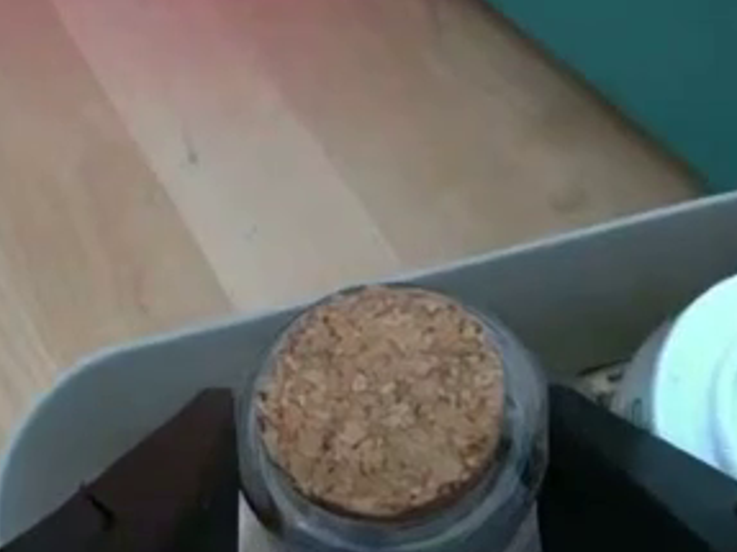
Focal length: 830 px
Depth of the cork lid @ column 381, row 388 from the viewer?

Around 0.093 metres

need width of the cork lid @ column 381, row 388

Around 0.027 metres

